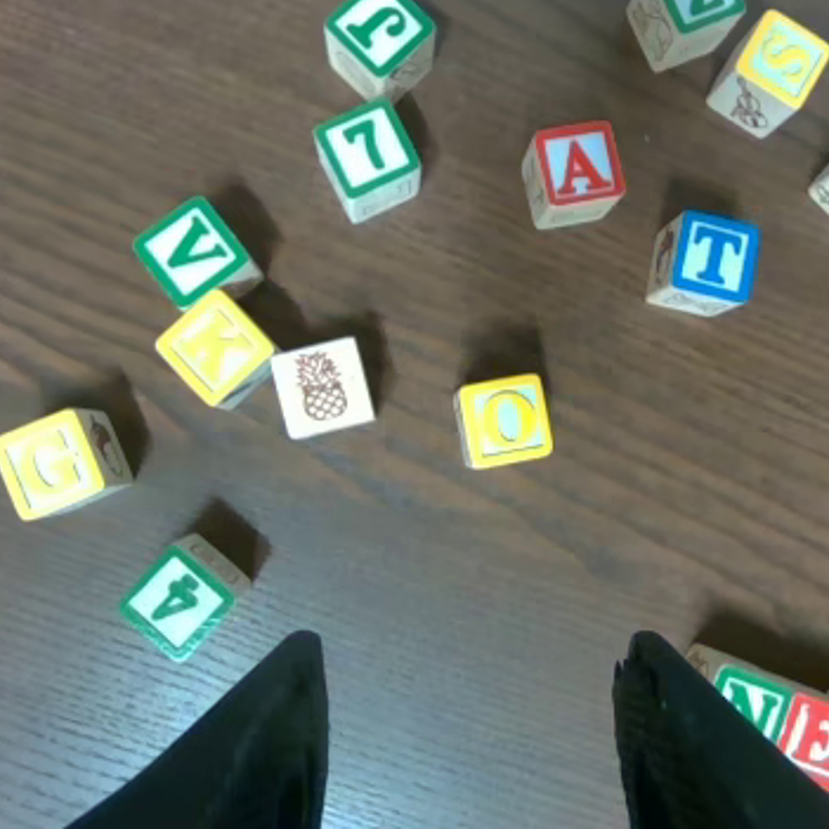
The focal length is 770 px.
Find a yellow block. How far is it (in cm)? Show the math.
Pixel: (782, 60)
Endpoints: (749, 36), (816, 79)
Span in the image = √((816 − 749)² + (79 − 36)²) = 80 px
Real span ≈ 3.1 cm
Depth = focal length × real span ÷ span in the image = 770 × 3.1 ÷ 80 = 29.8 cm
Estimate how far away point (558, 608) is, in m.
0.301
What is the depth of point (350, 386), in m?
0.268
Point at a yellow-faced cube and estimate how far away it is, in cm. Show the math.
Pixel: (60, 459)
Endpoints: (44, 420), (80, 507)
Span in the image = √((80 − 44)² + (507 − 420)²) = 94 px
Real span ≈ 3.2 cm
Depth = focal length × real span ÷ span in the image = 770 × 3.2 ÷ 94 = 26.2 cm
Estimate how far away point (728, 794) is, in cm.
6.1
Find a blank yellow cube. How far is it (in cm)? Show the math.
Pixel: (216, 348)
Endpoints: (184, 316), (254, 387)
Span in the image = √((254 − 184)² + (387 − 316)²) = 100 px
Real span ≈ 3.4 cm
Depth = focal length × real span ÷ span in the image = 770 × 3.4 ÷ 100 = 26.2 cm
